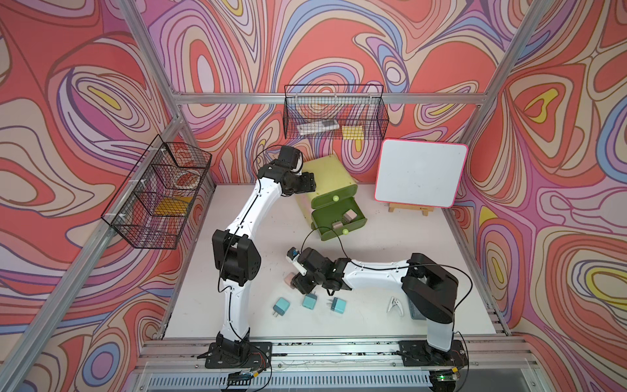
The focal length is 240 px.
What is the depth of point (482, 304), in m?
0.851
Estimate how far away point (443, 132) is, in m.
1.050
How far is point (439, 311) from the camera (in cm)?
47.2
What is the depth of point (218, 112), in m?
0.970
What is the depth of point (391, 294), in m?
0.867
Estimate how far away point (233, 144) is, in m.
1.083
